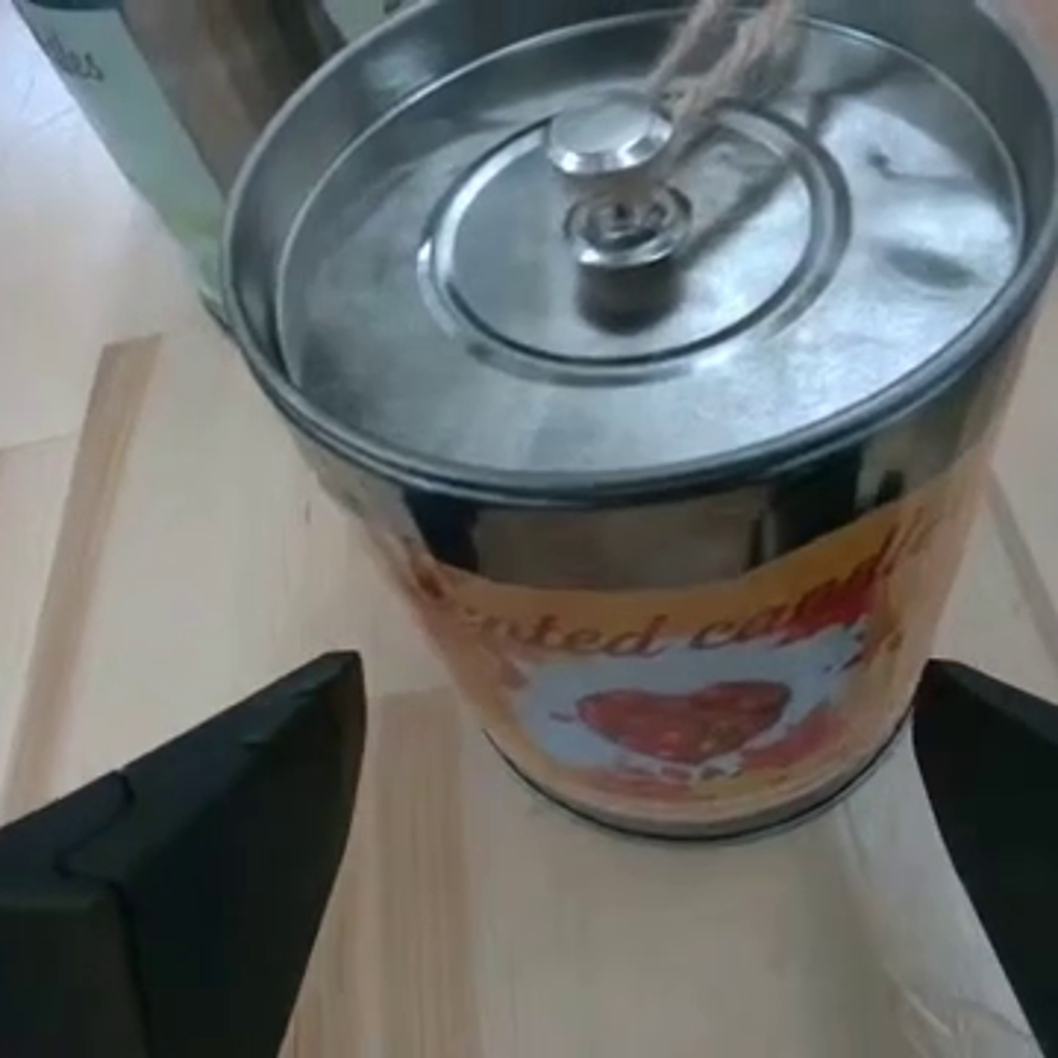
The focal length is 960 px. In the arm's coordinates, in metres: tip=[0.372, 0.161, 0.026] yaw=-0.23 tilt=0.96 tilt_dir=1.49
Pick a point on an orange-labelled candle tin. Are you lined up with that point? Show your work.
Orange-labelled candle tin: at (648, 383)
Going straight down, the gripper lands at: (653, 700)
Gap right in the image ≈ 0.006 m
Gap up in the image ≈ 0.001 m
Image right, in the arm's axes = (cos(yaw), sin(yaw)) = (cos(-0.23), sin(-0.23)) = (0.974, -0.228)
Image up, in the arm's axes = (-sin(yaw), cos(yaw)) = (0.228, 0.974)
Move = gap right · image right + gap up · image up = 0.006 · (0.974, -0.228) + 0.001 · (0.228, 0.974) = (0.006, 0.000) m
New position = tip + move = (0.372, 0.161) + (0.006, 0.000) = (0.378, 0.161) m
Distance to move = √(0.006² + 0.000²) = 0.006 m
Lined up (within 0.02 m)? 0.006 < 0.02, so yes
